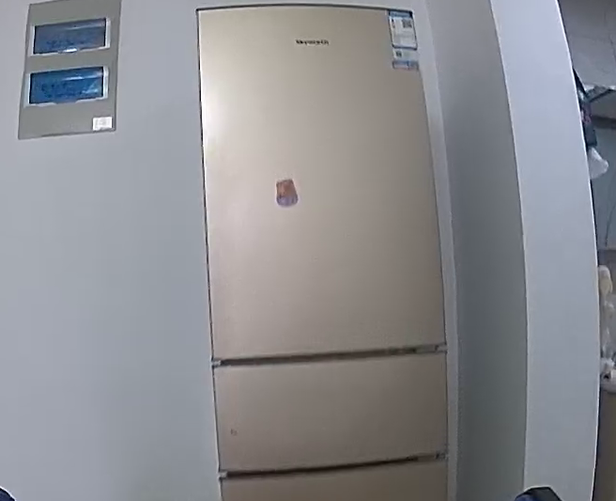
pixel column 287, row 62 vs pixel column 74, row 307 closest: pixel column 287, row 62
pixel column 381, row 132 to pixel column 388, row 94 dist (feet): 0.3
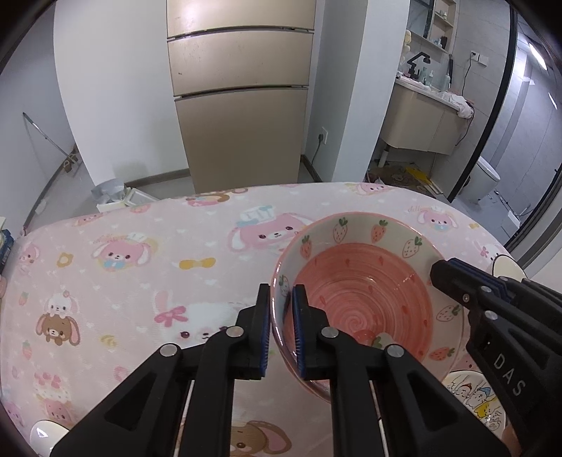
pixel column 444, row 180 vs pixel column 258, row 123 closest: pixel column 258, row 123
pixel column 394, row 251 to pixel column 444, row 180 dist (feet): 6.7
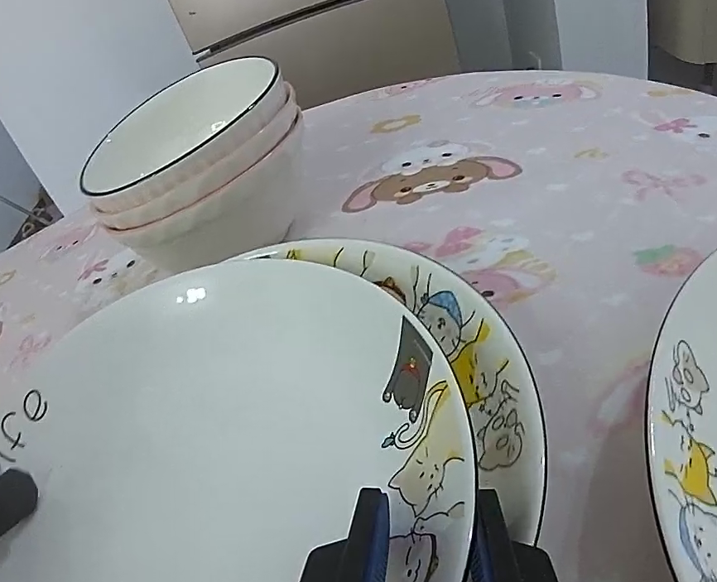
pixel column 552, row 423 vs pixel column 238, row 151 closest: pixel column 552, row 423
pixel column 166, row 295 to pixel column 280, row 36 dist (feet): 3.0
